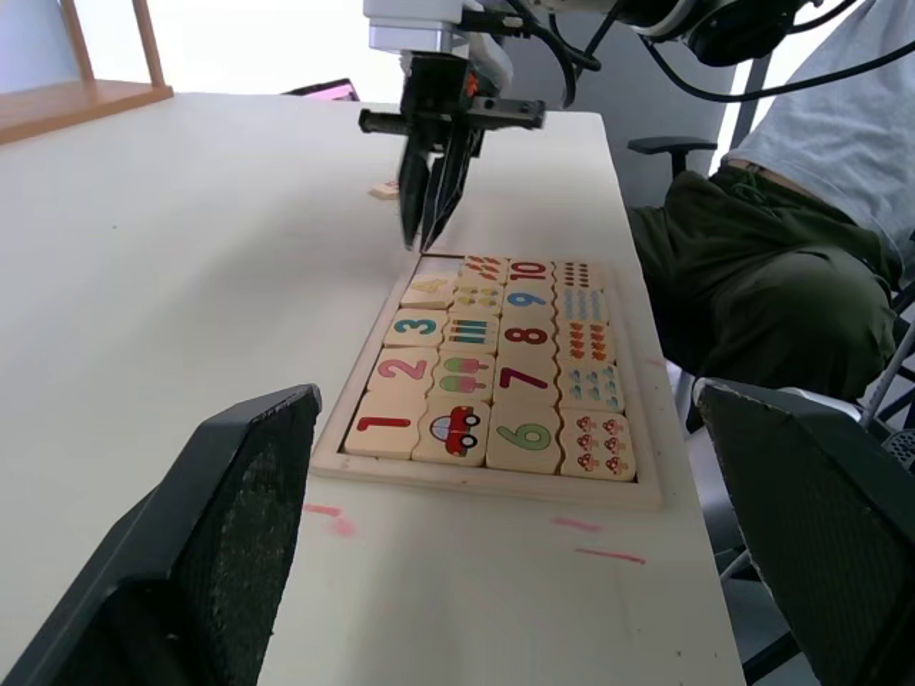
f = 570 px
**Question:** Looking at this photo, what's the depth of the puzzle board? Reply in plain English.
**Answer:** Looking through the camera, the puzzle board is about 25.3 cm away.

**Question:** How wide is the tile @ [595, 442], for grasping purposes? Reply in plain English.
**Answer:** The true width of the tile @ [595, 442] is 2.8 cm.

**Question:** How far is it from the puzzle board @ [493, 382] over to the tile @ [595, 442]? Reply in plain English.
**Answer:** The direct distance between the puzzle board @ [493, 382] and the tile @ [595, 442] works out to 5.3 cm.

